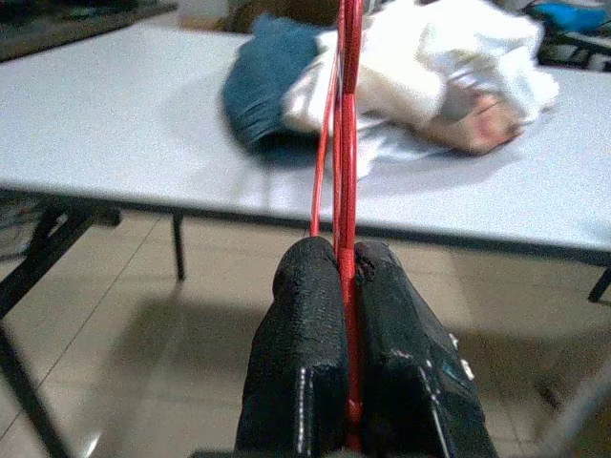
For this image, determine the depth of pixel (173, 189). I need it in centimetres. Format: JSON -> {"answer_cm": 30.3}
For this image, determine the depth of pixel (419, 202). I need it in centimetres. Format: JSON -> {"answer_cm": 31.3}
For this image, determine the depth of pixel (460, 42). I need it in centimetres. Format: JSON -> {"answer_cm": 38.3}
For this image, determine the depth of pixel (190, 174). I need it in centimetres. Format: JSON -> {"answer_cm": 32.0}
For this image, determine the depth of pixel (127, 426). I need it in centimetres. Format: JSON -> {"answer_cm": 80.9}
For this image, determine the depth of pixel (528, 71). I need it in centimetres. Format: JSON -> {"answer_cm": 47.5}
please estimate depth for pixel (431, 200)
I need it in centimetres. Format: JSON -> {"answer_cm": 31.7}
